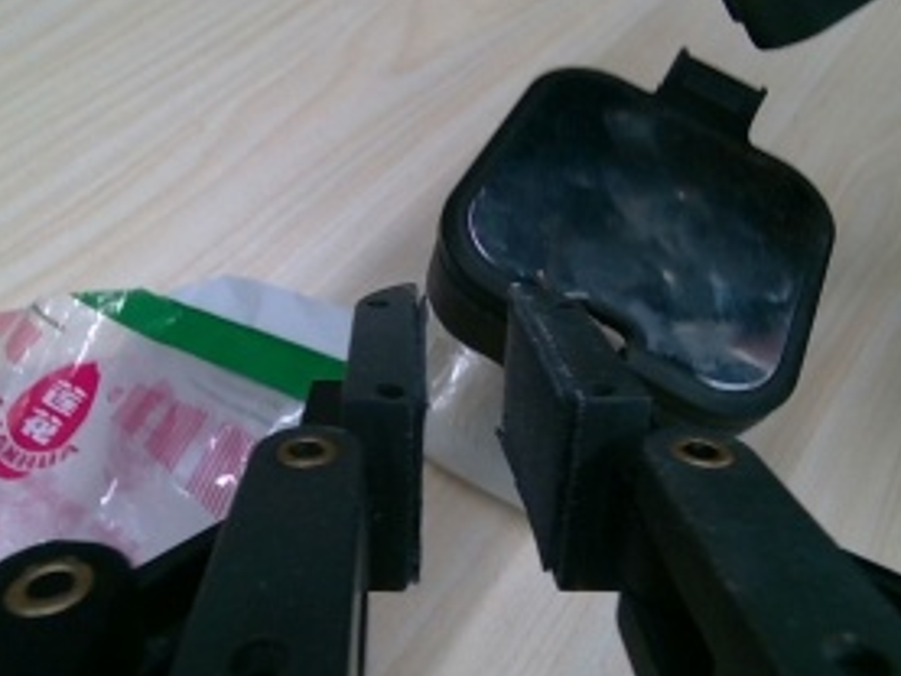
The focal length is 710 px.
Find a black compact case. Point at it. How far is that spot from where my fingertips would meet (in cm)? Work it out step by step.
Where the fingertips would meet: pixel (478, 360), depth ≈ 11.2 cm
Black compact case: pixel (619, 206), depth ≈ 14.2 cm
Ahead = object depth − fingertip depth = 14.2 − 11.2 = 3.0 cm
Right of the fingertips ≈ 3.1 cm
Down from the fingertips ≈ -3.1 cm
Distance = √(ahead² + right² + down²) = √(3.0² + 3.1² + (-3.1)²) = 5.3 cm
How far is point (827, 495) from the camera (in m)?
0.221
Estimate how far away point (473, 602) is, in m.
0.187
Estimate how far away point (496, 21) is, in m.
0.306
